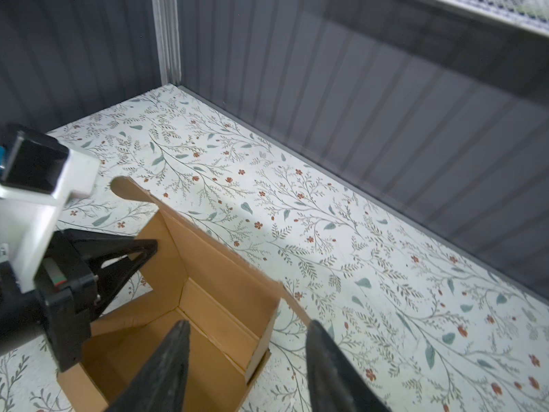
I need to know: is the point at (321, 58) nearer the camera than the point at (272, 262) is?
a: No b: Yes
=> a
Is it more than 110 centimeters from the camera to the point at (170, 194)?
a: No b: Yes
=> a
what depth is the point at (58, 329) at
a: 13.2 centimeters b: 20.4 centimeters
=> a
